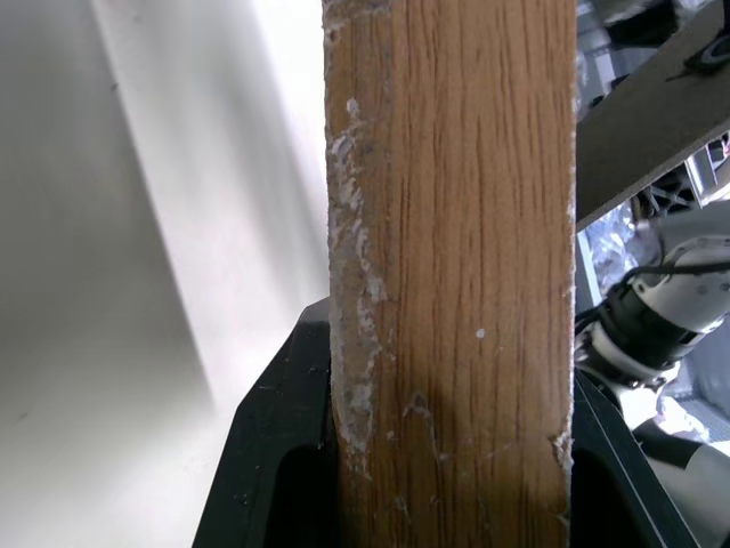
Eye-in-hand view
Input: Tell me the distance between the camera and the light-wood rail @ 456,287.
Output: 2.3 inches.
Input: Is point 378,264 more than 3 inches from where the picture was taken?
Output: No.
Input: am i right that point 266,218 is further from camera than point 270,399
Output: Yes.
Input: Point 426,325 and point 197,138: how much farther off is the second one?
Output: 4.6 inches.
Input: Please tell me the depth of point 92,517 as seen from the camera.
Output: 3.9 inches.
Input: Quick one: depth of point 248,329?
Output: 6.9 inches.
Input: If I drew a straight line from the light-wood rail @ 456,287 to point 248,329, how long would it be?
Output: 5.2 inches.
